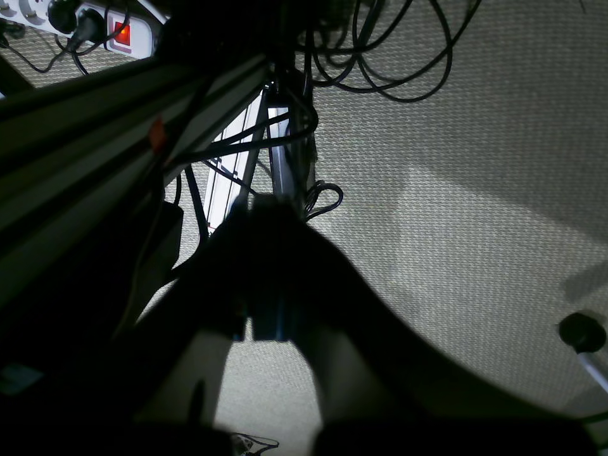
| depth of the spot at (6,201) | 3.6 inches |
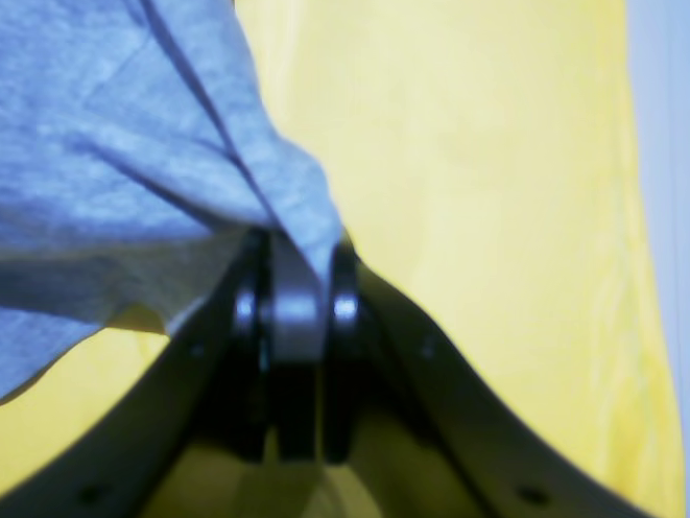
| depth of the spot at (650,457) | 11.0 inches |
